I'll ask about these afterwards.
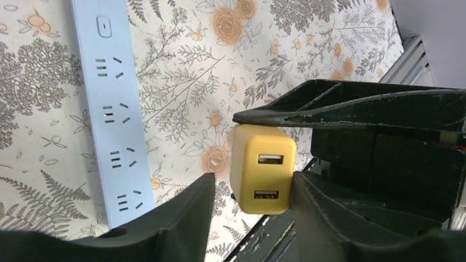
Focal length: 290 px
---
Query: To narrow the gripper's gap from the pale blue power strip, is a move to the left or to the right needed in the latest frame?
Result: left
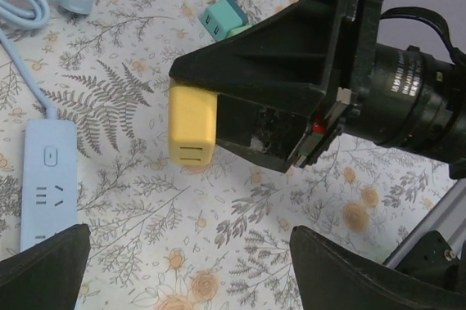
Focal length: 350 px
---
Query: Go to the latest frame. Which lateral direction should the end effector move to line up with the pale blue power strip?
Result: left
